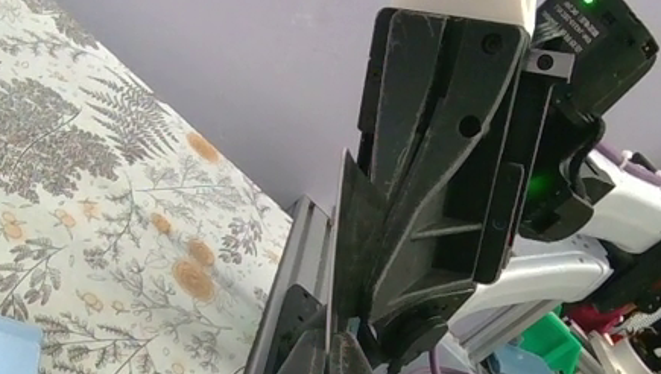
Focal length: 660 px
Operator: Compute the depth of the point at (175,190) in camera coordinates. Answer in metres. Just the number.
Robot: 0.570
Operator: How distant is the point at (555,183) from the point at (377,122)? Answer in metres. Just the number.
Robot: 0.150
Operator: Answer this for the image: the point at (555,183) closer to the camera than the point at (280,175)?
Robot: Yes.
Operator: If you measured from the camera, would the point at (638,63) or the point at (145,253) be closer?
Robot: point at (638,63)
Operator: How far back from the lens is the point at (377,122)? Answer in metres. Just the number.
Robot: 0.245
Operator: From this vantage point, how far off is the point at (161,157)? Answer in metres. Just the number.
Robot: 0.594
